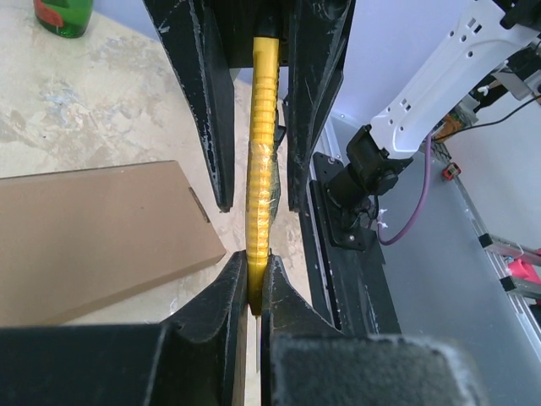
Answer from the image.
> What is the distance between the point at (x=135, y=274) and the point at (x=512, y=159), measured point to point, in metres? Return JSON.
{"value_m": 2.589}
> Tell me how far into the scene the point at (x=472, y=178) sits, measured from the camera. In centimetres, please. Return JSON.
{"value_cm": 235.3}
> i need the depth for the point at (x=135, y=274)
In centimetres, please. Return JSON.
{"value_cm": 29.8}
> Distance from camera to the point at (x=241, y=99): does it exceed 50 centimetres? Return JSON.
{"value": true}
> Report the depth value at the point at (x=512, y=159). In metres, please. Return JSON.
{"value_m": 2.194}
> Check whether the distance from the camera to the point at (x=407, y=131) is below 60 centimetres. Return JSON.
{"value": true}
